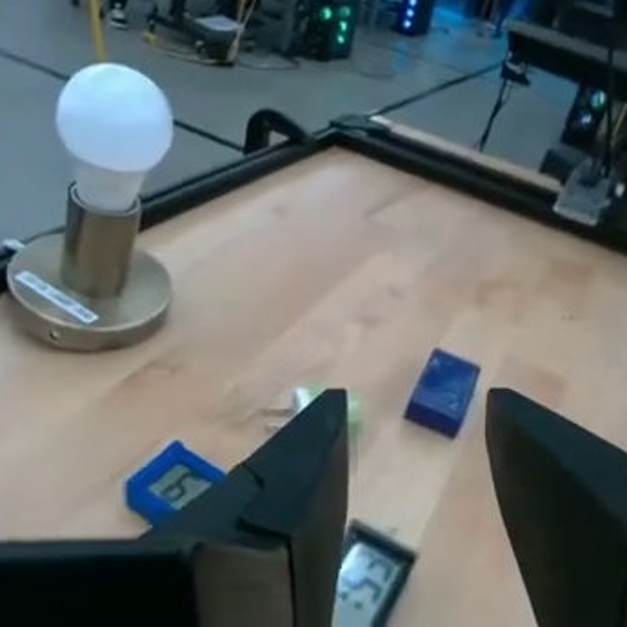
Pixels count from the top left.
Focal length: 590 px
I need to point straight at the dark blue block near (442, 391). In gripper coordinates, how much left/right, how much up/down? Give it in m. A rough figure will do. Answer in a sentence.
The gripper should go 0.04 metres to the right and 0.12 metres down.
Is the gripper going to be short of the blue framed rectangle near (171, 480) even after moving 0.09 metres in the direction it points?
Yes
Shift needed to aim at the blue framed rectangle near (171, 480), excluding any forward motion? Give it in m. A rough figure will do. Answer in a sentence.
The alignment correction needed for the blue framed rectangle near (171, 480) in the gripper's own frame is 0.10 metres to the left and 0.12 metres down.
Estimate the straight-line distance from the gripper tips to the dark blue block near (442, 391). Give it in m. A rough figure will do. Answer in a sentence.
Measured at the fingertips, my distance to the dark blue block near (442, 391) is 0.26 metres.
